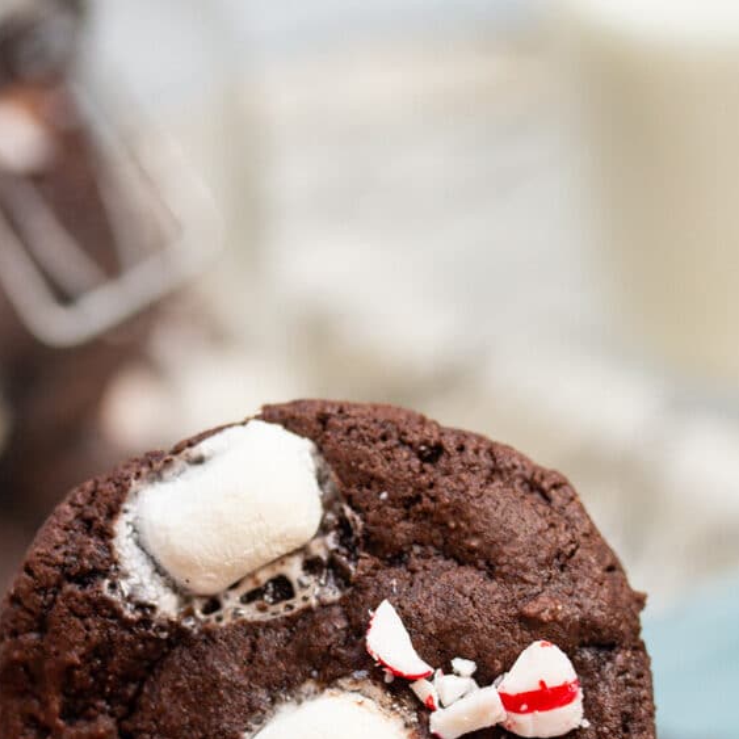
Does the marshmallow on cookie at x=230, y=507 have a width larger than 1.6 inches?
No.
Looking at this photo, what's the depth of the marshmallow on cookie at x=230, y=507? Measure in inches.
Around 10 inches.
